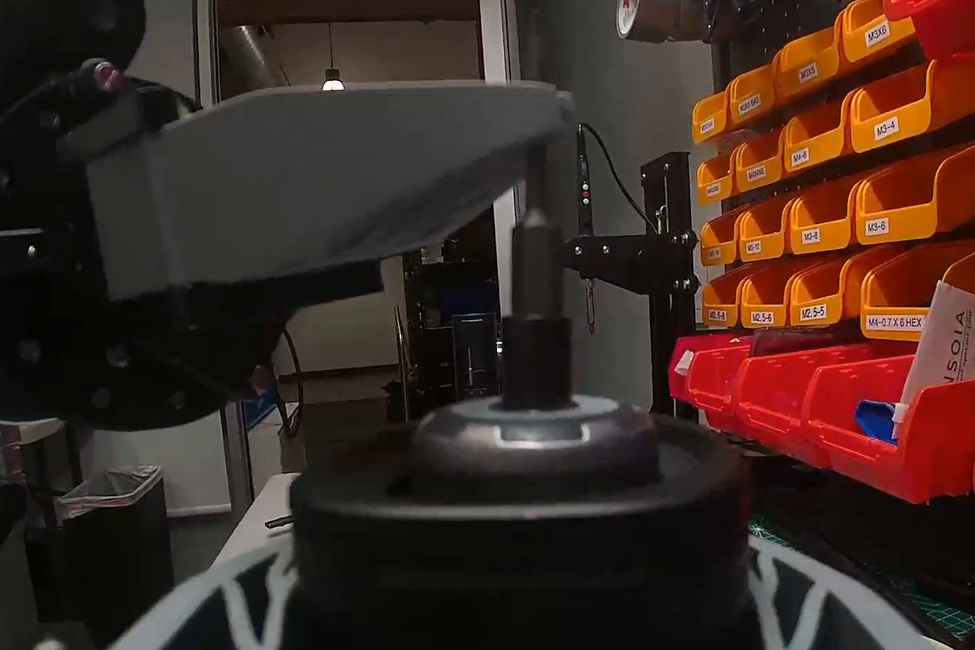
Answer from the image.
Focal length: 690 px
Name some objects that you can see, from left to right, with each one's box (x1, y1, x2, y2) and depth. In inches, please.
1. black trash can: [56, 466, 174, 649]; 77.8 in
2. red plastic bin: [668, 333, 751, 404]; 28.9 in
3. red plastic bin: [685, 338, 752, 436]; 25.2 in
4. orange plastic bin: [698, 211, 740, 268]; 31.8 in
5. red plastic bin: [735, 343, 884, 461]; 21.4 in
6. orange plastic bin: [780, 98, 847, 174]; 25.4 in
7. orange plastic bin: [786, 247, 897, 329]; 25.3 in

